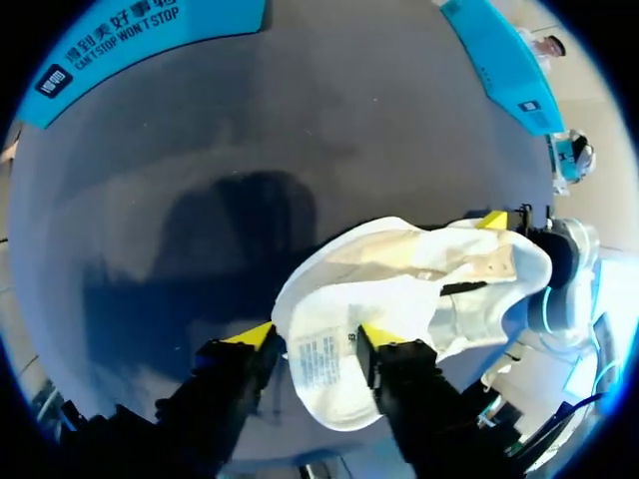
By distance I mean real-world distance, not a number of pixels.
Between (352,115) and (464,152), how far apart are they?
0.173 meters

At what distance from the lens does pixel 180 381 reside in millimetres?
158

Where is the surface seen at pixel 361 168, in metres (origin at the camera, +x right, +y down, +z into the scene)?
(0.040, -0.069, 0.180)

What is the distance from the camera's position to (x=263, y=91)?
5.79 inches

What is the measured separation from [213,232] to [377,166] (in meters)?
0.157

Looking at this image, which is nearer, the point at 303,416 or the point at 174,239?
the point at 174,239

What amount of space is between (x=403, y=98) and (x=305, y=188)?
0.529 ft

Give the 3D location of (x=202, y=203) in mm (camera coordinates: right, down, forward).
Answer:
(-93, -33, 149)

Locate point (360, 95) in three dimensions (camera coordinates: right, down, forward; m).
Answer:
(0.043, -0.149, 0.170)

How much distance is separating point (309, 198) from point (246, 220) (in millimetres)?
54

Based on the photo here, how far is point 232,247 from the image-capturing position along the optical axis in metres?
0.161

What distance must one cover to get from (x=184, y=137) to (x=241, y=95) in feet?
0.201

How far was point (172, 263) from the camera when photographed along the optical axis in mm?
148

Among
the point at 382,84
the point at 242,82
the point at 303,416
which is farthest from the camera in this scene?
the point at 303,416

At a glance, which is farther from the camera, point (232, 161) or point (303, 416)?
point (303, 416)

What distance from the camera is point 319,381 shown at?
0.349 feet

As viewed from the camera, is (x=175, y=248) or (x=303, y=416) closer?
(x=175, y=248)

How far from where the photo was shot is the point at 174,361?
155mm

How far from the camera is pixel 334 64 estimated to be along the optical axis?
0.518 ft

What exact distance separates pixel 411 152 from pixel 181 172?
0.222m

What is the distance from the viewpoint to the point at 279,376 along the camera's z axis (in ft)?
0.613

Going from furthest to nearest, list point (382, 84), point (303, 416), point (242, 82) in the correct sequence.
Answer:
point (303, 416) → point (382, 84) → point (242, 82)

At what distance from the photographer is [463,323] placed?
15.3cm
